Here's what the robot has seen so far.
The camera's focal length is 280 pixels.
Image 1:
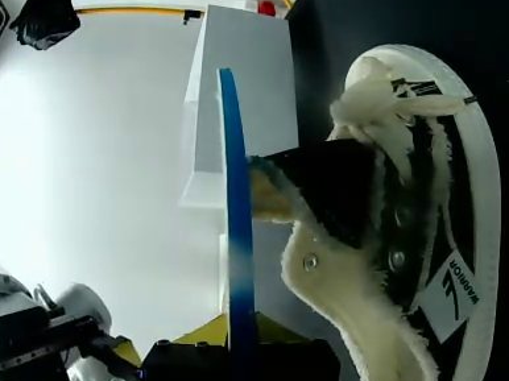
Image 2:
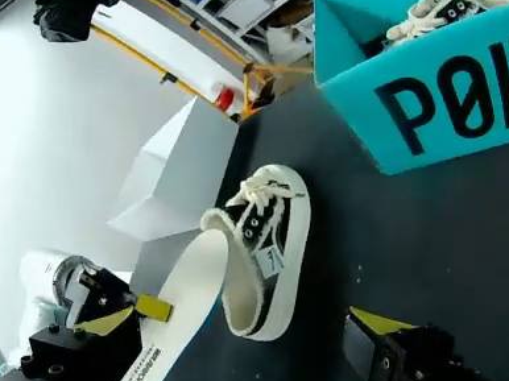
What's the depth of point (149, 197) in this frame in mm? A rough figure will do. roughly 518 millimeters
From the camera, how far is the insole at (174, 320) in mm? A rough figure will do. roughly 264 millimeters
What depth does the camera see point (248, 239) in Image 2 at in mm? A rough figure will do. roughly 318 millimeters
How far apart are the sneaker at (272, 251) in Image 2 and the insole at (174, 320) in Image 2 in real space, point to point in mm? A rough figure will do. roughly 143 millimeters
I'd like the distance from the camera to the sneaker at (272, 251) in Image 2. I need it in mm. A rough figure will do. roughly 334 millimeters
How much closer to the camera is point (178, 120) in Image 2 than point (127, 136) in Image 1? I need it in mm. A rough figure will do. 694 millimeters
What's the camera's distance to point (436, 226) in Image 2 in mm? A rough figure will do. roughly 242 millimeters
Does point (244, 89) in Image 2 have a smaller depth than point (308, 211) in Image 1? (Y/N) N
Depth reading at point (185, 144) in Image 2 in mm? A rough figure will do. roughly 591 millimeters
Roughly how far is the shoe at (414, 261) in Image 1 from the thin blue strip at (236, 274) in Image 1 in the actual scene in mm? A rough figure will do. roughly 75 millimeters
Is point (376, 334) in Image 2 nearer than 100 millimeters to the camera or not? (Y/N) Y
